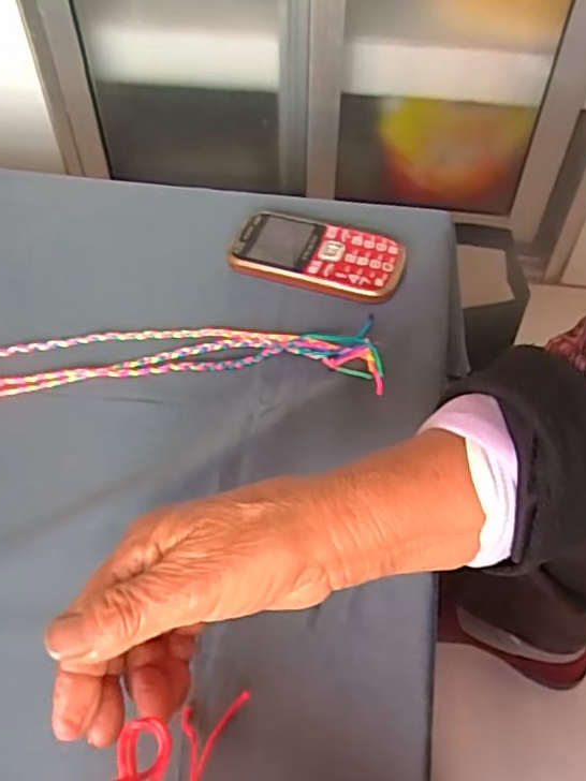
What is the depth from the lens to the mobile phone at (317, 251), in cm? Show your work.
Edges: (238, 235), (403, 275)
Actual size across the view ≈ 12.8 cm
Size in pixels = √((403 − 238)² + (275 − 235)²) = 170 px
Focal length ≈ 670 px
Distance = focal length × actual size / size in pixels = 670 × 12.8 / 170 = 50.4 cm
